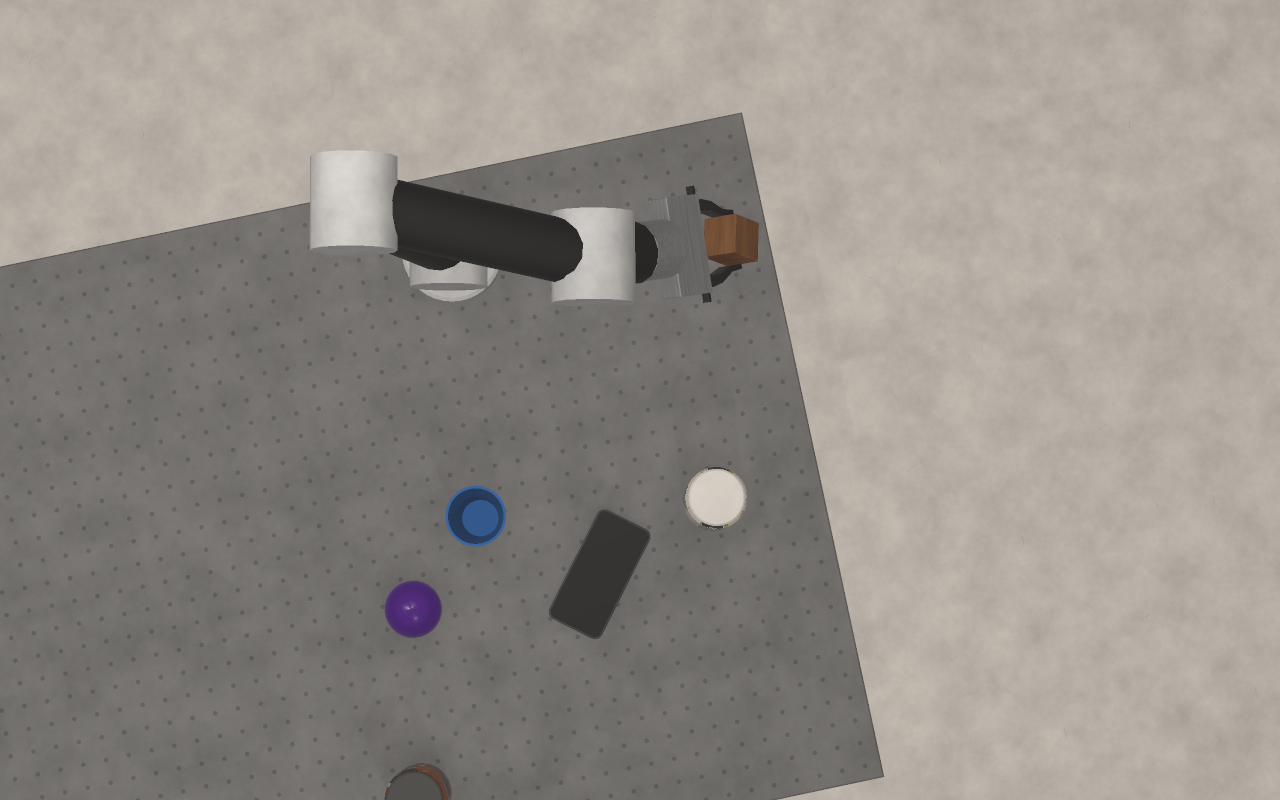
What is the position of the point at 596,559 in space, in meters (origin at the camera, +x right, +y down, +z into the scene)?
(-0.051, 0.186, 3.395)

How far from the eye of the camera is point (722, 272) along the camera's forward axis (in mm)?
3255

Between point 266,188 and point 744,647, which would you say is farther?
point 266,188

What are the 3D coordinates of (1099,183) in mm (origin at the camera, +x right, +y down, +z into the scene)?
(656, -309, 4160)

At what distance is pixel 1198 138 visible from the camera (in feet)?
13.665

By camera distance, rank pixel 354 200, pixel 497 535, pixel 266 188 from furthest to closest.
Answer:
pixel 266 188 → pixel 497 535 → pixel 354 200

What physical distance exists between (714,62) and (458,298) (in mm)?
918

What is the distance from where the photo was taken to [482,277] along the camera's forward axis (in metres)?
3.305

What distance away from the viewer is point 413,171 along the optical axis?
13.640 ft

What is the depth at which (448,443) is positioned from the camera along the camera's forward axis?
3411 millimetres

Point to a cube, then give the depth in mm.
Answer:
(731,239), 3261 mm

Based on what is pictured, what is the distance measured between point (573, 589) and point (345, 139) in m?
1.028

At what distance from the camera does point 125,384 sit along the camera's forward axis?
3.414 metres

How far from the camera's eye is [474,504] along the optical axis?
3.403 meters

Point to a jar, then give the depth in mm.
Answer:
[715,498], 3256 mm

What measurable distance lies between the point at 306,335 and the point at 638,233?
507 mm

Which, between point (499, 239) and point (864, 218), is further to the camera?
point (864, 218)

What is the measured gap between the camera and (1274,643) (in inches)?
162.20

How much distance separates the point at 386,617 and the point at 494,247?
55.4 cm
